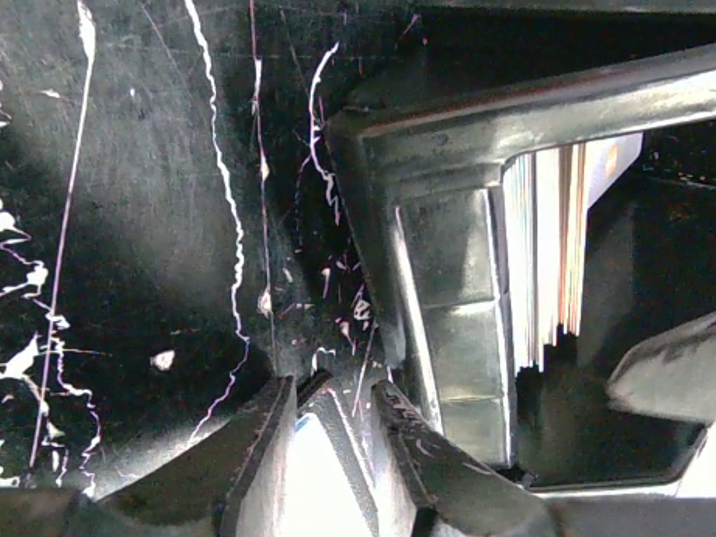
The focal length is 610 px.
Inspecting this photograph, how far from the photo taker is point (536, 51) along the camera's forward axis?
0.410 ft

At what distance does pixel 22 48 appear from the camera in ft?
0.286

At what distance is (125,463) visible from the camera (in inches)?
4.75

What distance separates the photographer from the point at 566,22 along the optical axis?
0.122 m

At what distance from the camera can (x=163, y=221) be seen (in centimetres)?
11.2

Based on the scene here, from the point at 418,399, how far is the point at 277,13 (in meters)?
0.088

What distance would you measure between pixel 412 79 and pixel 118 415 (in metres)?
0.091

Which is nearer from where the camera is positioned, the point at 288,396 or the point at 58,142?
the point at 58,142

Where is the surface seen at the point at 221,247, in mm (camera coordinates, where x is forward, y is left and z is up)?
(124, 28, 4)

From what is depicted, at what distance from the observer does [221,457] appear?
3.54 inches

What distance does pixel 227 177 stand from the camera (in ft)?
0.394

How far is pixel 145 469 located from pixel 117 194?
0.060 meters

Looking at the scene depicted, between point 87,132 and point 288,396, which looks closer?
point 87,132

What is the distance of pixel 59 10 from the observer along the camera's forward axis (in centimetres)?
9.0

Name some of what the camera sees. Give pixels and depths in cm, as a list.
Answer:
- black open tray (448, 269): 12.1 cm

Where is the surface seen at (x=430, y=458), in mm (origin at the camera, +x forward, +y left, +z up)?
(92, -11, -29)

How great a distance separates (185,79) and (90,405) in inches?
2.46

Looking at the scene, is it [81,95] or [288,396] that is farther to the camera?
[288,396]
